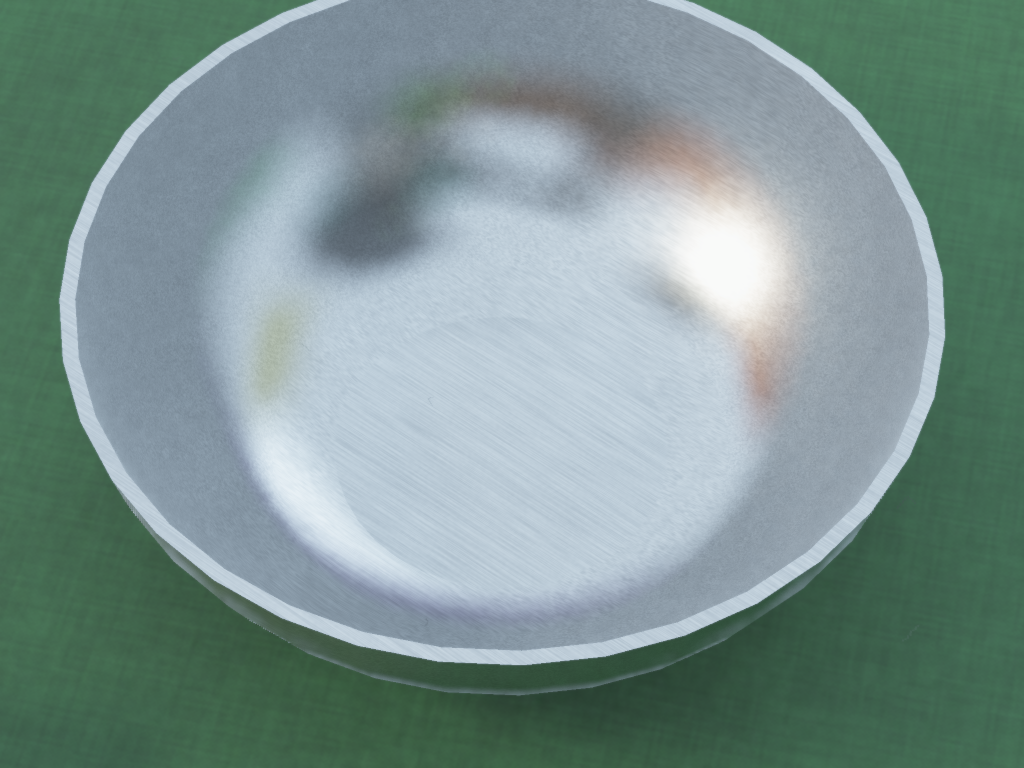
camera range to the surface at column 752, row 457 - 64.4 cm.
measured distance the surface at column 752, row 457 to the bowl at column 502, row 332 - 6.3 cm.
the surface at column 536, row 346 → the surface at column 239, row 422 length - 6.7 cm.
